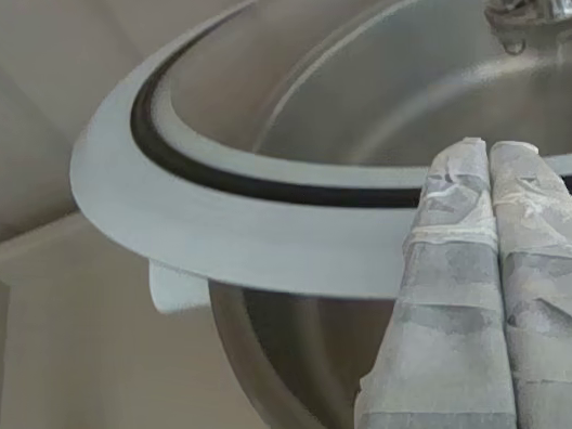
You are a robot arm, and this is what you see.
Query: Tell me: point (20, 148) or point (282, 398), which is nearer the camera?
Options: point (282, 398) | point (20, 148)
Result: point (282, 398)
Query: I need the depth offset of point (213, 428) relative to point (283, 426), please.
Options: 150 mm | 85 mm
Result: 150 mm
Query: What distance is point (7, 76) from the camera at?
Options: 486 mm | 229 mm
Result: 486 mm
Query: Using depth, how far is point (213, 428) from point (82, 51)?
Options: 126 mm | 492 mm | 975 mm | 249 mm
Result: 249 mm
